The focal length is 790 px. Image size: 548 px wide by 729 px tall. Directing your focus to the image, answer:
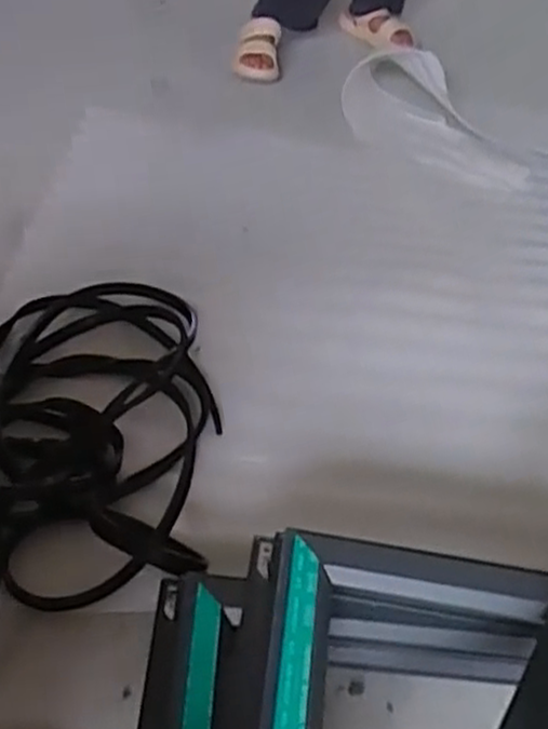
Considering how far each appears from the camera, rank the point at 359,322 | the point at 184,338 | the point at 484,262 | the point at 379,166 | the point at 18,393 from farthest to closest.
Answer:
the point at 379,166 → the point at 484,262 → the point at 359,322 → the point at 184,338 → the point at 18,393

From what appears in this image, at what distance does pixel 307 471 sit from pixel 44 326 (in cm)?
41.3

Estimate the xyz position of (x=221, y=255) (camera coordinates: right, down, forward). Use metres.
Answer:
(-0.083, -0.172, 1.230)

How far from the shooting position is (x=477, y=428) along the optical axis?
1.024 meters

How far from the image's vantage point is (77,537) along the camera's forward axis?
2.698 feet

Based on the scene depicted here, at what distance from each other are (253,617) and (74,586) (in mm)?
225

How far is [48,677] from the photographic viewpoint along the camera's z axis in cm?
74.8

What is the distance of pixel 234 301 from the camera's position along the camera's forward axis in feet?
3.828

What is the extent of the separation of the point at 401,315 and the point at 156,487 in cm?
47.2

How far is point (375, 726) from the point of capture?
2.478 feet

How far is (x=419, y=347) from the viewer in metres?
1.129

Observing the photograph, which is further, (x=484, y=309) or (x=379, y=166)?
(x=379, y=166)

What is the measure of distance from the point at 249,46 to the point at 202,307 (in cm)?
83.4

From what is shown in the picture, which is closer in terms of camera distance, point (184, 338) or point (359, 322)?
point (184, 338)

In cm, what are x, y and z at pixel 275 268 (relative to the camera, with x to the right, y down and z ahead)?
(0.1, -15.0, 121.8)

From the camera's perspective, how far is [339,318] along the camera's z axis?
1.156m

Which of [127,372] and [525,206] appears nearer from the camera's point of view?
[127,372]

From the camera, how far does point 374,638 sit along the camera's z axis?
0.695 m

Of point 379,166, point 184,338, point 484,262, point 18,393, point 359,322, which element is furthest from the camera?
point 379,166

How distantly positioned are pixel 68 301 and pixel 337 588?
64.1 centimetres

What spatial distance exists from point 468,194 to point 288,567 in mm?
983

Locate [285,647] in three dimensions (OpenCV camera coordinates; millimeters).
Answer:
(8, 204, 580)

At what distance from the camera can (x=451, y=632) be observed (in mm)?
680
